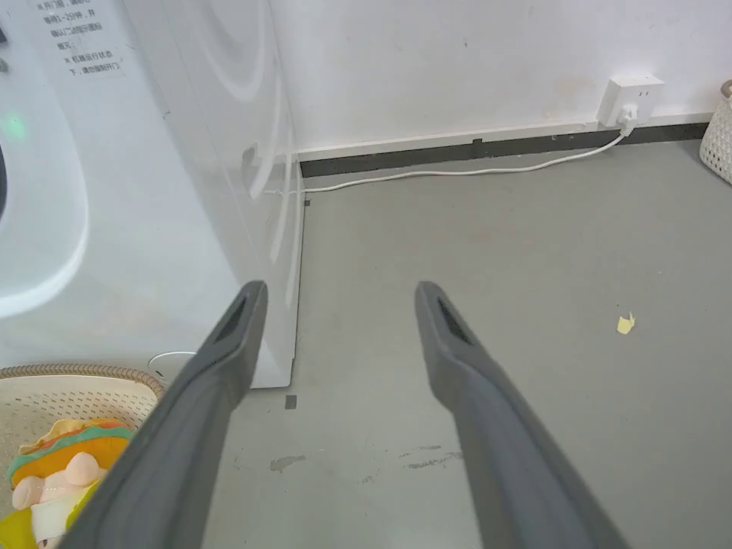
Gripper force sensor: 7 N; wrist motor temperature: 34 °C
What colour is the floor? The floor is grey.
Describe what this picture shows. Two gripper fingers reach over a grey floor beside a white front-loading machine, with a basket of soft toys at the lower left, a cord plugged in at the wall, a small yellow scrap on the floor and part of another basket at the right edge.
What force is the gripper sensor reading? The gripper force sensor reads 7 N.
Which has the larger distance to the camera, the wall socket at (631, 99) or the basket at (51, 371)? wall socket
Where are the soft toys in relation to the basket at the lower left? The soft toys are in the basket.
